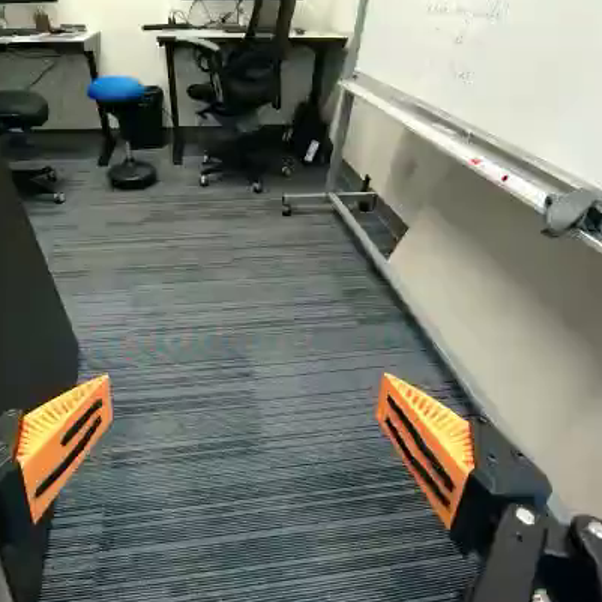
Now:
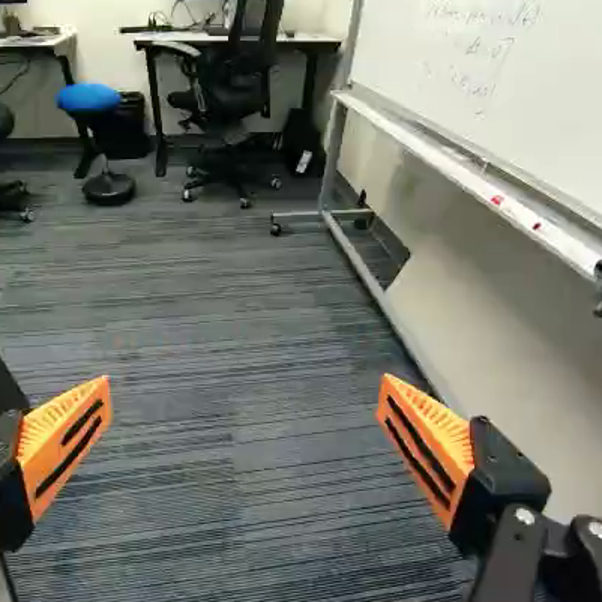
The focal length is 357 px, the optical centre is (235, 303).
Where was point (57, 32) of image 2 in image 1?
[83, 29]
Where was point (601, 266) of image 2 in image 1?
[548, 200]
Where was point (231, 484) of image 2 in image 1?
[252, 409]
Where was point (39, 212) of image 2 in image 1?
[69, 194]
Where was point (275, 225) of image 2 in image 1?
[286, 206]
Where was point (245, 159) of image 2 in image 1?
[257, 149]
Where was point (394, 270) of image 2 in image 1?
[394, 242]
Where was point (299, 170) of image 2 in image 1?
[307, 158]
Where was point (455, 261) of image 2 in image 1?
[447, 227]
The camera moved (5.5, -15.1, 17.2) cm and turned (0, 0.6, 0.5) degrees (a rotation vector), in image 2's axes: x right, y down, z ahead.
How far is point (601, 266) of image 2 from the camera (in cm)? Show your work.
Match in image 1: (548, 200)
Lens distortion: too large to triangulate
Depth ~ 53.0 cm
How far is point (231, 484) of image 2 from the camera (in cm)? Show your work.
Match in image 1: (252, 409)
Lens distortion: small
Without the rotation = (252, 409) rotated by (0, -0.6, -0.5) degrees = (249, 409)
Disparity in y = 409 - 484 = -75 px
Pixels from centre = 409 - 303 = 106 px
Depth = (focal length * move down - pixels from centre * move ahead) / disparity = (357 * (-15.1) - 106 * 17.2) / (-75) = (-5390.7 - 1823.2) / (-75) = -7213.9 / (-75) = 96.2 cm
